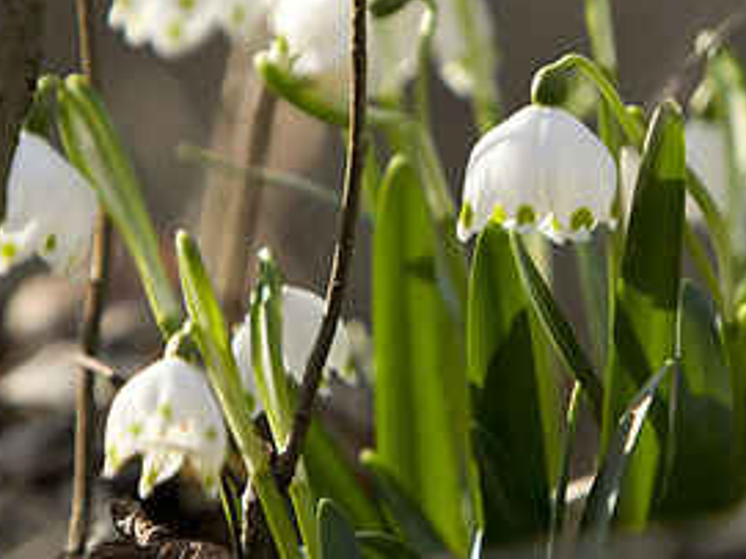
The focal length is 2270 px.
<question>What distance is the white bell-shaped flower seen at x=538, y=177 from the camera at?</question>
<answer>about 31.1 centimeters</answer>
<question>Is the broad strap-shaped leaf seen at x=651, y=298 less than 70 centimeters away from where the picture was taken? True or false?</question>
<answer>true</answer>
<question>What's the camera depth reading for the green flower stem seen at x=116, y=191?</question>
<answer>about 33.5 centimeters</answer>
